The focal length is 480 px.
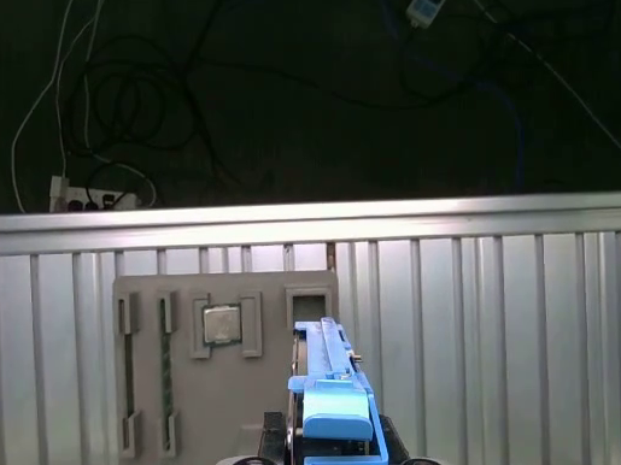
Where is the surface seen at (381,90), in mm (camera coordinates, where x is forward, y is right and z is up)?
(1302, 191, 381)

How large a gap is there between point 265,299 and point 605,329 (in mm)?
330

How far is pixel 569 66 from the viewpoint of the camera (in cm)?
132.1

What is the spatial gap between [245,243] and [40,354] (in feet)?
0.72

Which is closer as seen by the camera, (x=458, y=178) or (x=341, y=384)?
(x=341, y=384)

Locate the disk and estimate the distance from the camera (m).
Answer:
(333, 418), 0.118 m

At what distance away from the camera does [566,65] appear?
132.1 cm

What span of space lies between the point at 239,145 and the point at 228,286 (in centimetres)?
90.2

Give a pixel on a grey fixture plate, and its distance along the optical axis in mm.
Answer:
(224, 371), 433 mm

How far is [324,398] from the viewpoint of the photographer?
0.13 m

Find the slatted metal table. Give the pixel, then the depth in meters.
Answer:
(520, 318), 0.456 meters

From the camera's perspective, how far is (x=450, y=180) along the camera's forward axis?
130.5cm

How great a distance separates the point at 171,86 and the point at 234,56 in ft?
0.61

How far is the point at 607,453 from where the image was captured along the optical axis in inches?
17.92

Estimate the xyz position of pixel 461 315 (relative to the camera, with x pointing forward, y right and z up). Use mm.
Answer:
(454, 144, -79)

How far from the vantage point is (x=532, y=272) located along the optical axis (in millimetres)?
458

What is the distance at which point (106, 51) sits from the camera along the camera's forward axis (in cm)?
128.4

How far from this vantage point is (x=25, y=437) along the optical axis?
1.429 feet

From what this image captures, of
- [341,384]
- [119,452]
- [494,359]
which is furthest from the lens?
[494,359]

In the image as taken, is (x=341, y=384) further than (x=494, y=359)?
No
